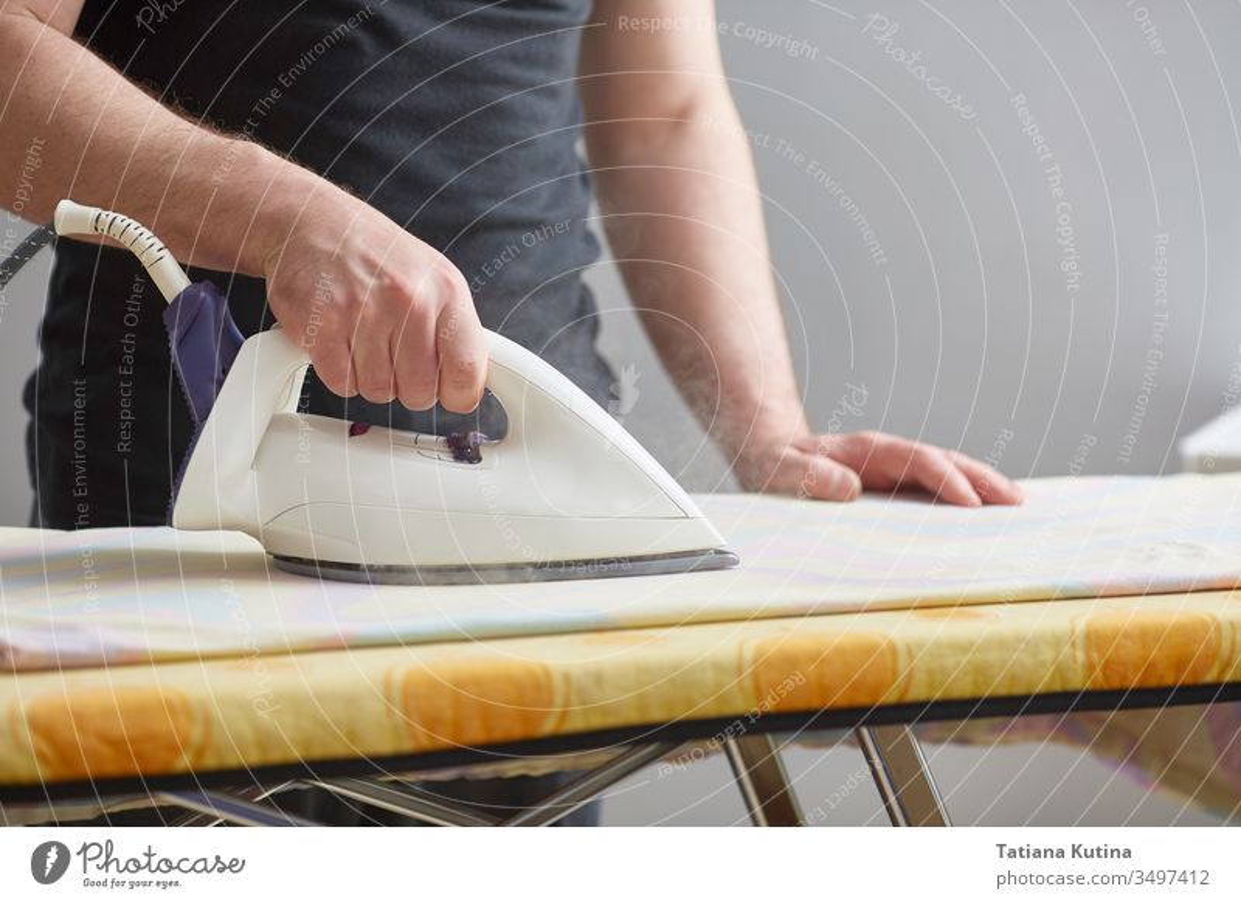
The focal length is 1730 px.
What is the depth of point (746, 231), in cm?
121.0
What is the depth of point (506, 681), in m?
0.688
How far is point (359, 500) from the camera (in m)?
0.825
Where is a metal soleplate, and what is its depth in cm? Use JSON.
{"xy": [514, 573], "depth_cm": 82.7}
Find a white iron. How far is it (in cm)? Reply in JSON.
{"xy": [419, 481], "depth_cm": 83.2}
